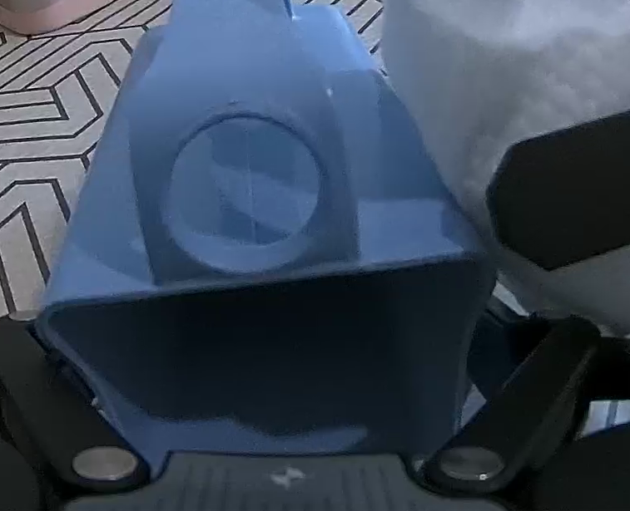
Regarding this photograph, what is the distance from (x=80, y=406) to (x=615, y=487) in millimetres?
65

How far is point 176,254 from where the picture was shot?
0.079m

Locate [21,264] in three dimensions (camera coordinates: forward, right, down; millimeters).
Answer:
(182, -92, 6)

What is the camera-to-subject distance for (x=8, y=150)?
22.2cm

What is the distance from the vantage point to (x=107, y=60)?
266 millimetres

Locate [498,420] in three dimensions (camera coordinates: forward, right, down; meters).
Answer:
(0.074, 0.023, 0.021)

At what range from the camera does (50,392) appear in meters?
0.079

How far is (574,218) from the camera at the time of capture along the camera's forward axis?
81mm

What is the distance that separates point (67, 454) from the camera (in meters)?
0.067

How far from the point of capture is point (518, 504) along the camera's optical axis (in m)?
0.063

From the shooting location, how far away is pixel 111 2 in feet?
1.020

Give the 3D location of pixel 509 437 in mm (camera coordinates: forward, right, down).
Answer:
(71, 23, 23)

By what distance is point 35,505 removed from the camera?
0.188 ft
